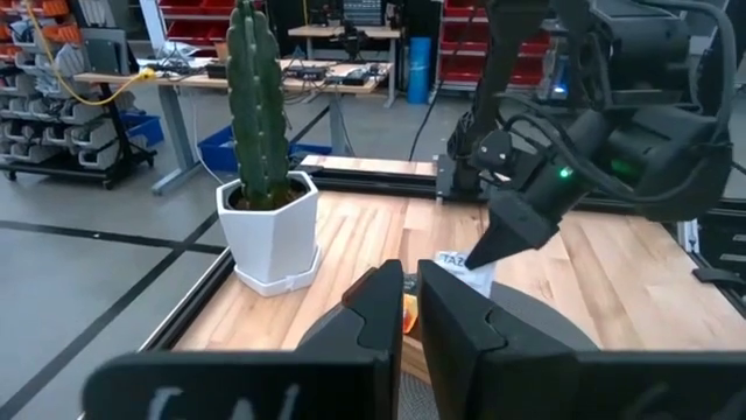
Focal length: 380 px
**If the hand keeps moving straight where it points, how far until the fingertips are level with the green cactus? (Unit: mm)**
About 343 mm.

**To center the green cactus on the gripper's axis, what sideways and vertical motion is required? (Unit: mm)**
Left: 145 mm; up: 57 mm.

